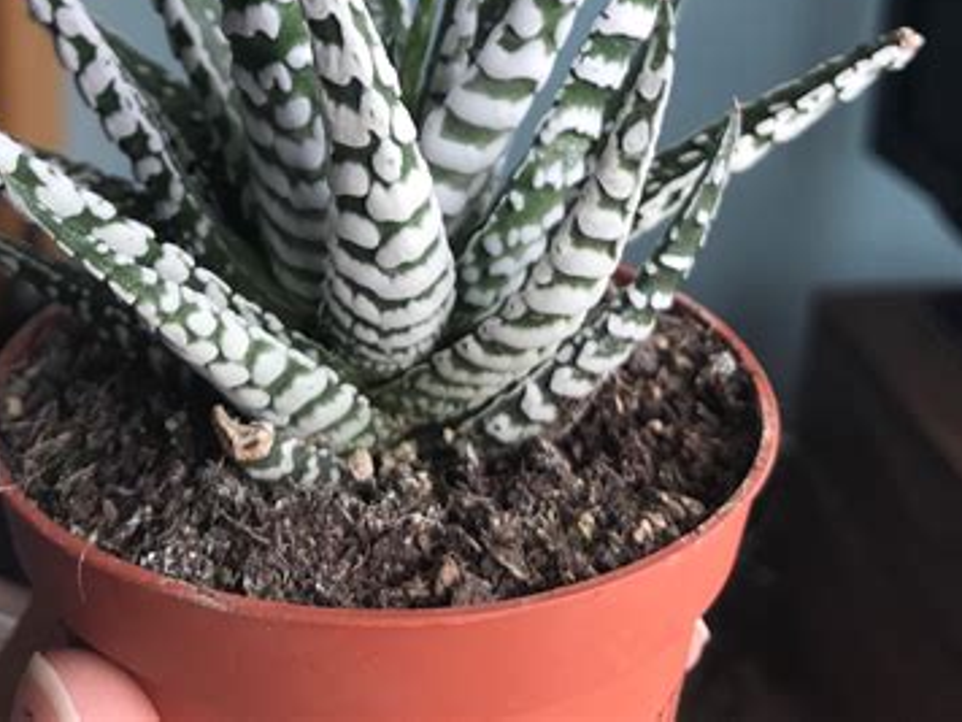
Would you say the variegated leaf @ x=358, y=98 sits under 30 cm away from the camera? (Y/N) -> Y
What distance separates the pot rim from the camera? Use cm. -> 23.7 cm
Point x=85, y=488 is how far from the camera? Use cm. -> 26.4 cm
How far is the pot rim @ x=358, y=615 away from point x=466, y=498? Use cm. -> 2.9 cm
Point x=160, y=485 is how far from the camera? Use cm. -> 26.3 cm
Estimate depth: point x=466, y=498. Use cm. -> 26.2 cm
Depth reading at point x=382, y=155? Use cm. -> 23.8 cm
Please compute the straight-line distance between point x=85, y=488 and the variegated leaf @ x=358, y=98. Use cm. -> 6.3 cm
